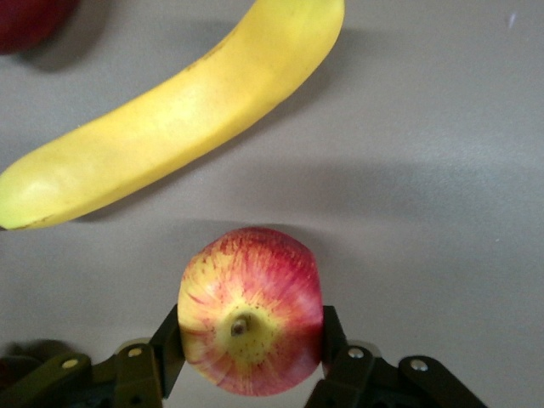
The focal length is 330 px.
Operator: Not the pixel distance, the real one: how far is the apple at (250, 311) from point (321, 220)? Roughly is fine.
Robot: About 8 cm
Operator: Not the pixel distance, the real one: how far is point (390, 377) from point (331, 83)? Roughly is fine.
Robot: About 15 cm
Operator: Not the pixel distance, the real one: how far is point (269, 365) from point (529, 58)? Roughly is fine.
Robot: About 21 cm
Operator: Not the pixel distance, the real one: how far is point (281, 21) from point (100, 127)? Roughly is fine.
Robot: About 10 cm
